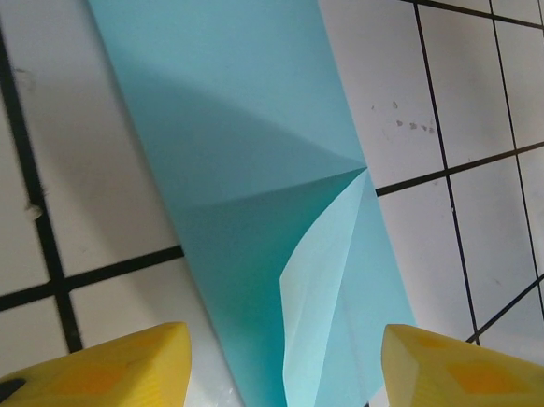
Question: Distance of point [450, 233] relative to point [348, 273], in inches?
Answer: 3.4 inches

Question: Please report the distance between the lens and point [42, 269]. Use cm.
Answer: 9.8 centimetres

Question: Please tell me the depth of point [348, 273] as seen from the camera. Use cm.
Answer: 16.1 centimetres

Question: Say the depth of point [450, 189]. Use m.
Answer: 0.214 metres

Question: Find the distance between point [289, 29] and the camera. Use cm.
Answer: 15.3 centimetres

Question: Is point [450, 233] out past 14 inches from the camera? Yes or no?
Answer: no

